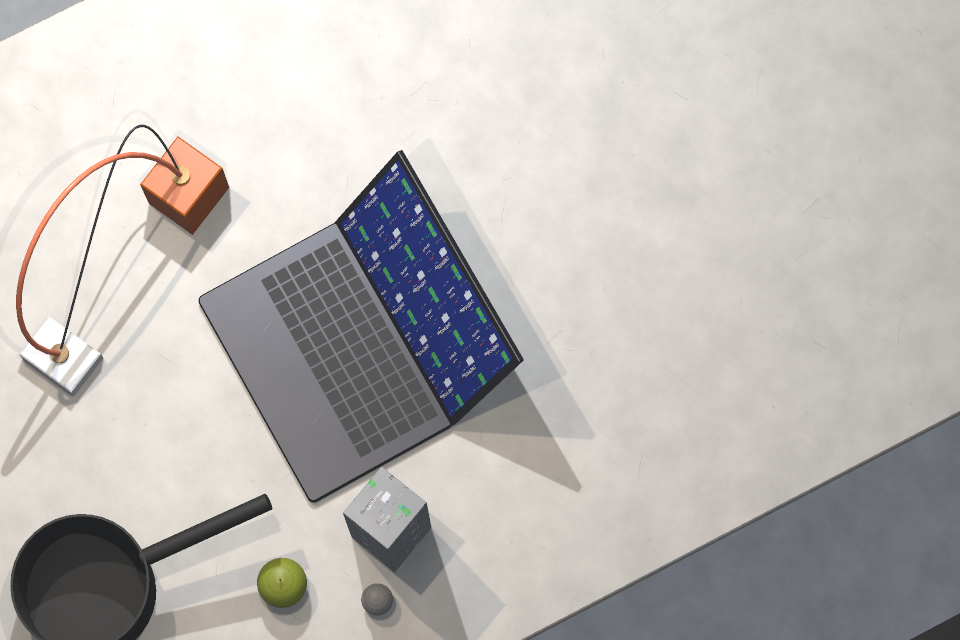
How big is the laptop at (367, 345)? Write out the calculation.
Physical size: about 30.6 cm
Opposite edges: (305, 238), (423, 442)
Size in the image = sqrt((423 - 305)^2 + (442 - 238)^2) = 236 px
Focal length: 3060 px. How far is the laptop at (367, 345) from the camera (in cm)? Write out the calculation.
Distance = focal length * physical size / size in the image = 3060 * 30.6 / 236 = 396.8 cm
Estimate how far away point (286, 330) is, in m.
3.882
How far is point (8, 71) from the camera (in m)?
3.976
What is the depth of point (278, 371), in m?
3.870
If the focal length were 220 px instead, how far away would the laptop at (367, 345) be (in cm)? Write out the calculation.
Distance = focal length * physical size / size in the image = 220 * 30.6 / 236 = 28.5 cm
